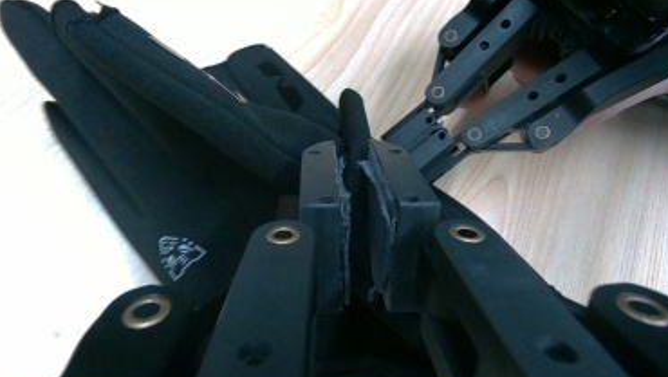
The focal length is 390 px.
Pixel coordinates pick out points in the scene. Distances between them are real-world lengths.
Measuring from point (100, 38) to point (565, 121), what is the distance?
0.594 ft

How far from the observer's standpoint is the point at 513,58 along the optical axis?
0.169 metres

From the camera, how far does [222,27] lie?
0.674ft

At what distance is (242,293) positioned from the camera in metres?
0.061

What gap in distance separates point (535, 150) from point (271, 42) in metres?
0.142

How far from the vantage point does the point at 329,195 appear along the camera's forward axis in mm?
87

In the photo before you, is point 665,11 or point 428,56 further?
point 428,56

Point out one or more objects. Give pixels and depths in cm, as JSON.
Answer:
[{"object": "small white logo", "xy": [181, 258], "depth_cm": 14.0}]

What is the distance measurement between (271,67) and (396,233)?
136 millimetres

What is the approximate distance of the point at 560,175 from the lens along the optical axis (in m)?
0.217

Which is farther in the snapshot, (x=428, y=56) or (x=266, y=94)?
(x=428, y=56)

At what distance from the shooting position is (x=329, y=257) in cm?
8.5

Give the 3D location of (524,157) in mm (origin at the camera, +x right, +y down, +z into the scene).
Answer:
(104, -17, 216)

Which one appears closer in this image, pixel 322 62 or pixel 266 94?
pixel 266 94

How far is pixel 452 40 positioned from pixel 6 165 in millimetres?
183

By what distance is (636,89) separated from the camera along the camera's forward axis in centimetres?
12.8

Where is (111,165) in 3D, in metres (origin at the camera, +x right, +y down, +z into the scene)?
(-0.090, -0.009, 0.154)

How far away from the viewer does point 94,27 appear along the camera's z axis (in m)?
0.158
